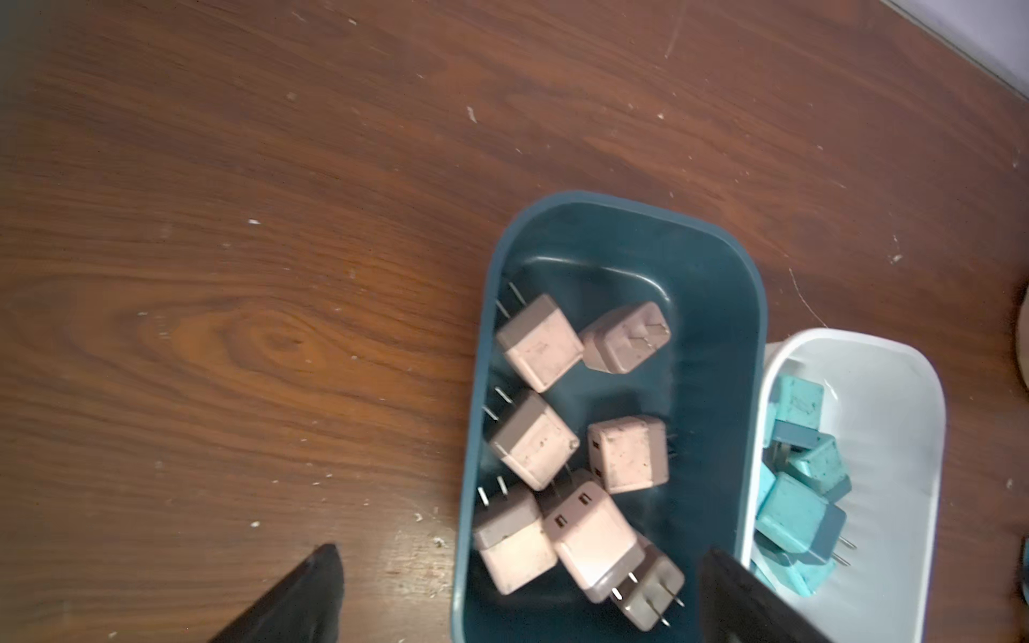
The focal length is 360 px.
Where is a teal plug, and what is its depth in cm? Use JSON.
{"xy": [816, 467], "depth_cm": 26.1}
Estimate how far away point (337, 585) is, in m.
0.09
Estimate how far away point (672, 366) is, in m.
0.26
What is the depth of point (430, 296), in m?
0.22
